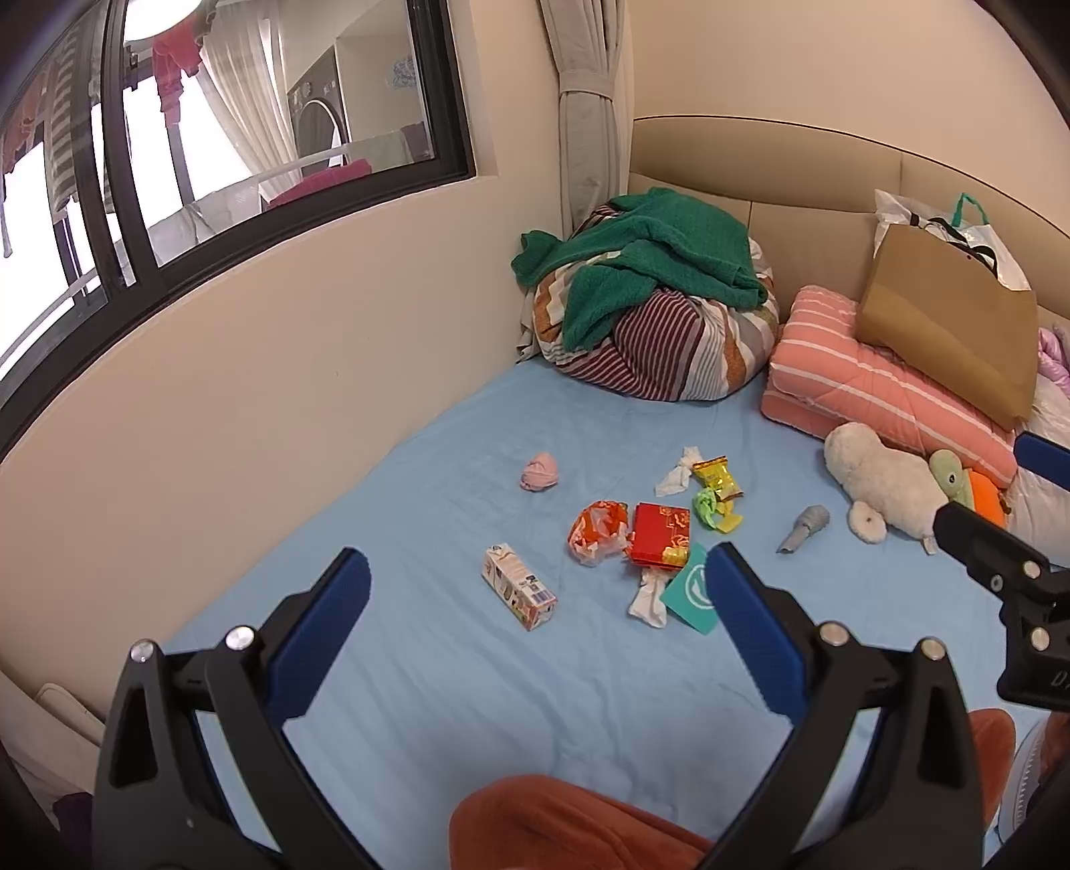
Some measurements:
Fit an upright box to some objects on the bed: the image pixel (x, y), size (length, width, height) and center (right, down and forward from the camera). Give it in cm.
milk carton: [533, 605]; [12.1, 5.0, 5.5]; [-2.4, 21.0, 53.3] cm
orange plastic bag: [600, 531]; [9.8, 6.4, 5.5]; [9.4, 14.8, 58.3] cm

